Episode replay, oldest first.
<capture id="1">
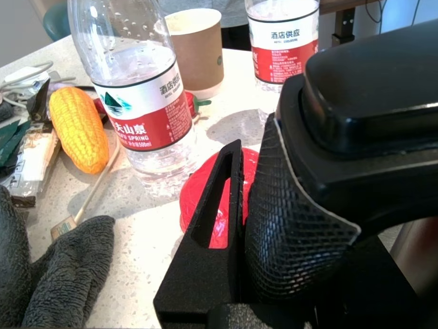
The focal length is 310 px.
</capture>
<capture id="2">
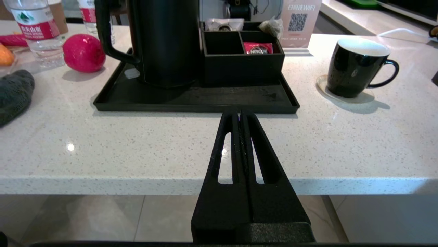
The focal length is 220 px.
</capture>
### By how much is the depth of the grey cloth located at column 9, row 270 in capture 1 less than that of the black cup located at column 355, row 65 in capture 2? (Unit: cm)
19.3 cm

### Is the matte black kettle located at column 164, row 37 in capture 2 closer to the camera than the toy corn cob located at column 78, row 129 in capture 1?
no

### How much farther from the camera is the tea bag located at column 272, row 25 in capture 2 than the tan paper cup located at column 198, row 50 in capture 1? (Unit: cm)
12.5 cm

